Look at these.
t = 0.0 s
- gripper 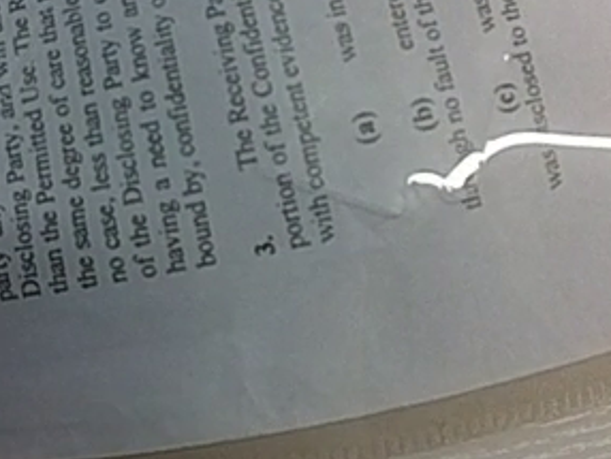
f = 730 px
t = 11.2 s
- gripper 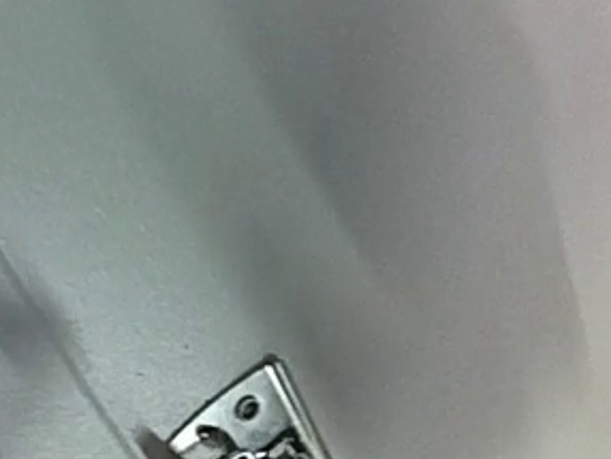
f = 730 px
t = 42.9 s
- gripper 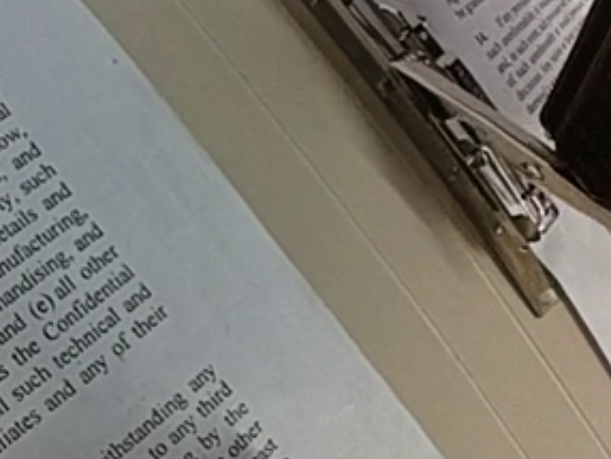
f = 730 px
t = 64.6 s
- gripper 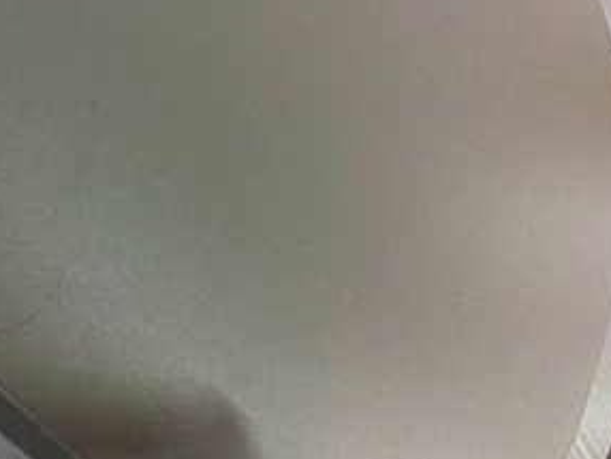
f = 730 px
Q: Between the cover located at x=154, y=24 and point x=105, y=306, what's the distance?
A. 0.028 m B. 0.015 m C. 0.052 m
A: C. 0.052 m
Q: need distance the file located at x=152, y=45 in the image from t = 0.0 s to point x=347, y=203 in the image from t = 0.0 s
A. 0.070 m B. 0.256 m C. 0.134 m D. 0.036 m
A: D. 0.036 m
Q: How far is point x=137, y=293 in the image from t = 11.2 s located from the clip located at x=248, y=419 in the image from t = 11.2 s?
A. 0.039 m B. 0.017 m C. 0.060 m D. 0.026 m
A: A. 0.039 m
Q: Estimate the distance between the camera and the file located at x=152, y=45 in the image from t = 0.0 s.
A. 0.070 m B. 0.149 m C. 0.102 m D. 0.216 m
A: C. 0.102 m
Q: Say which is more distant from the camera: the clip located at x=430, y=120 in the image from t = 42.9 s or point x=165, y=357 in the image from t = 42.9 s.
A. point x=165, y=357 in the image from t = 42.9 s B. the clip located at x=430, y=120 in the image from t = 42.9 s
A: B. the clip located at x=430, y=120 in the image from t = 42.9 s
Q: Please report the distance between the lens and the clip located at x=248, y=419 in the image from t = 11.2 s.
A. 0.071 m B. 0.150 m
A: B. 0.150 m
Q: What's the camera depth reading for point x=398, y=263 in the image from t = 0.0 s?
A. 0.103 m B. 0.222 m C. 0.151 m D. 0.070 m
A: A. 0.103 m
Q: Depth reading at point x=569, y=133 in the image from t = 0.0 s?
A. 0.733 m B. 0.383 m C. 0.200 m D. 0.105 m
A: D. 0.105 m
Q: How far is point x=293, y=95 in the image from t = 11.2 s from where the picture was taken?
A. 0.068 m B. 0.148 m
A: B. 0.148 m
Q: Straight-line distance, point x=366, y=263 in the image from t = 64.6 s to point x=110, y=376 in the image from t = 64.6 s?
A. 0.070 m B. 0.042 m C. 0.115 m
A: A. 0.070 m
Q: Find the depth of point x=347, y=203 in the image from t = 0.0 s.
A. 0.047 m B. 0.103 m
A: B. 0.103 m
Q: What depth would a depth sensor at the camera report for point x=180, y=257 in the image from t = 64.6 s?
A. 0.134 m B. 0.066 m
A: A. 0.134 m
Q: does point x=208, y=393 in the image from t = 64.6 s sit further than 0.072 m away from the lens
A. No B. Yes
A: B. Yes
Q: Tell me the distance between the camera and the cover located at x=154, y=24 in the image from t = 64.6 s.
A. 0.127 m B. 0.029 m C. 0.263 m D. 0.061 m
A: A. 0.127 m
